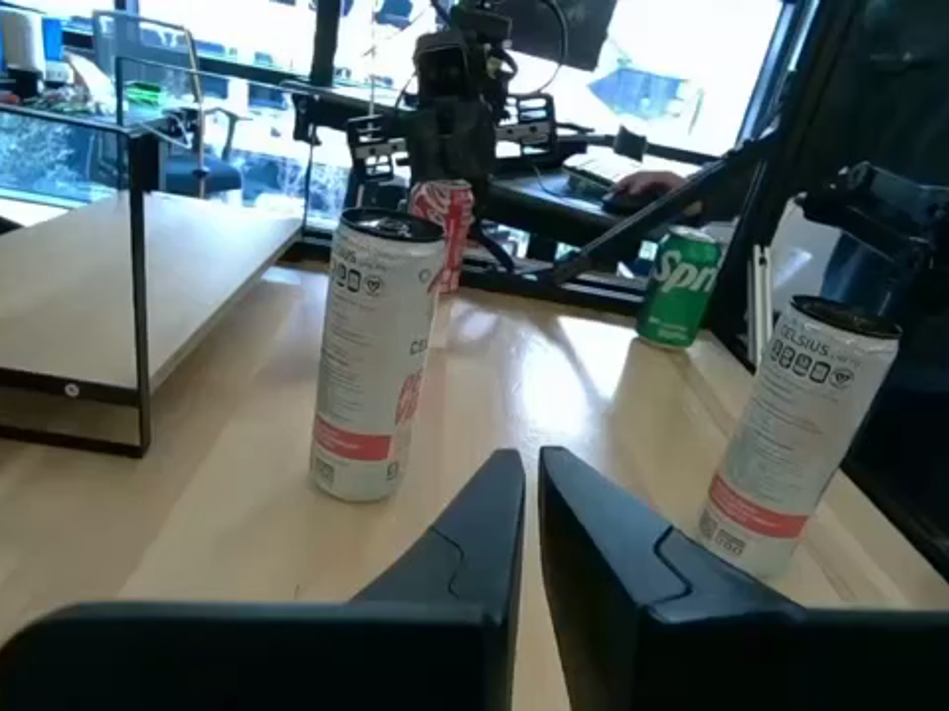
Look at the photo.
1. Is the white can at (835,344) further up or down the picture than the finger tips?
up
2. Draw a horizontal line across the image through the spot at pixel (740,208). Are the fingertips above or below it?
below
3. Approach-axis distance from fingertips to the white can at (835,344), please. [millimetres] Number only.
200
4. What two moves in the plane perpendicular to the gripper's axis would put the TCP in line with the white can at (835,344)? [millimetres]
171 right; 43 down
